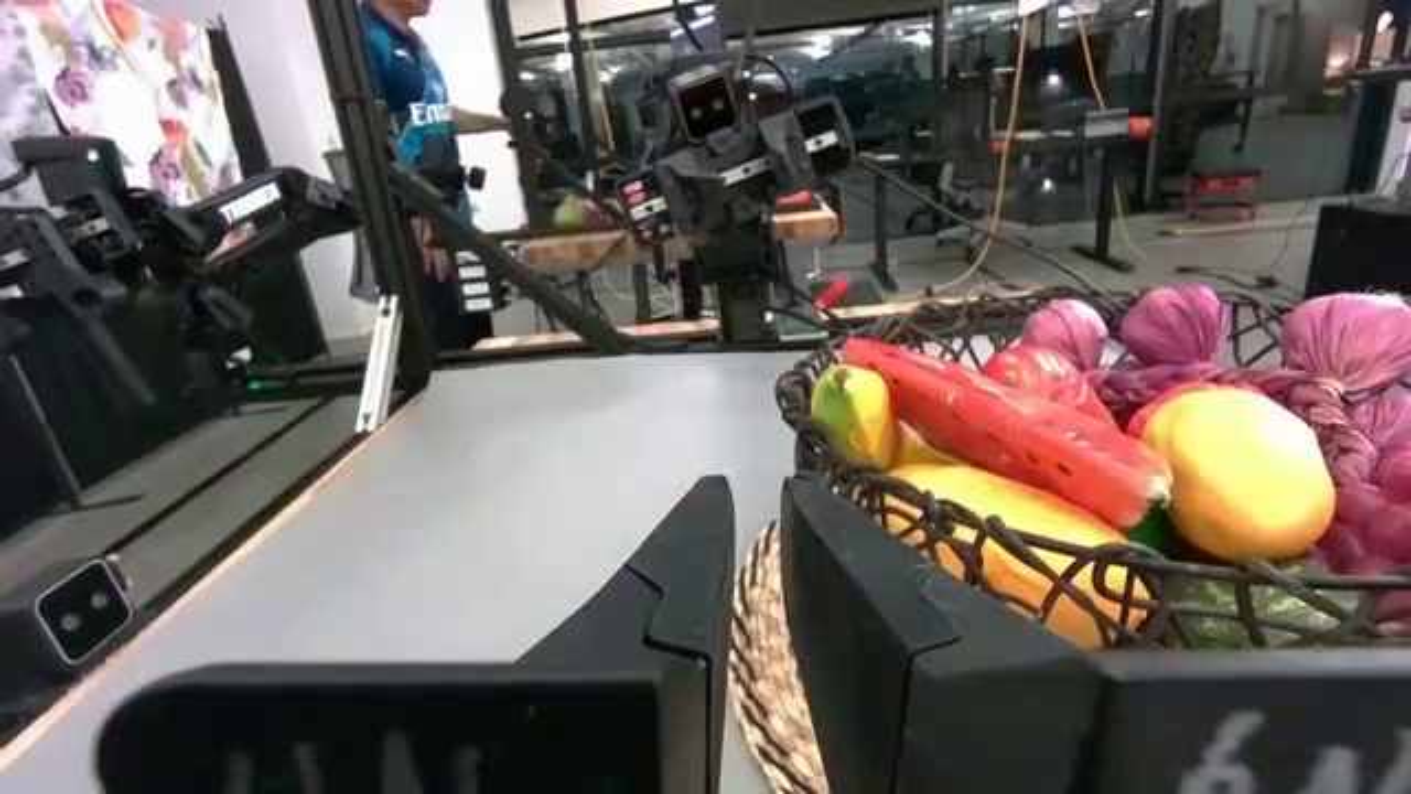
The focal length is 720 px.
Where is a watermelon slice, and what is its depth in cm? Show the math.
Pixel: (1017, 433)
Endpoints: (843, 358), (1166, 499)
Size in the image = √((1166 - 843)² + (499 - 358)²) = 352 px
True size ≈ 13.2 cm
Depth = focal length · true size / size in the image = 720 · 13.2 / 352 = 27.0 cm
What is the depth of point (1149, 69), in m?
4.156
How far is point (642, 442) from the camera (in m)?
0.583
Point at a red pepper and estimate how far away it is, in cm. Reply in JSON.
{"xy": [1026, 367], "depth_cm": 33.9}
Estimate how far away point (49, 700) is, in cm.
36.0
